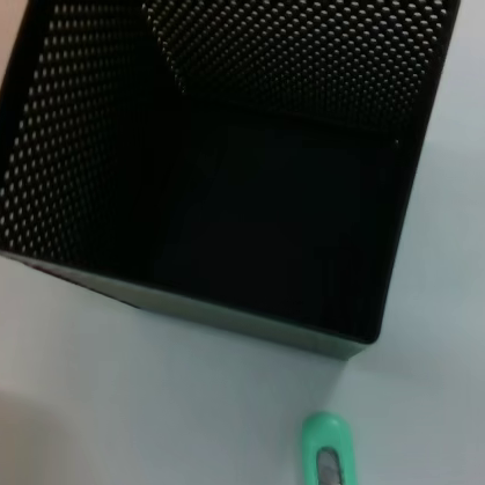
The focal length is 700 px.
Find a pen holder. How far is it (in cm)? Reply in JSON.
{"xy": [206, 174], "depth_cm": 23.2}
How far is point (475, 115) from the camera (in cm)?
22.5
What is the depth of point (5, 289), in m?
0.239
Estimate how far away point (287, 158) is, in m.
0.229
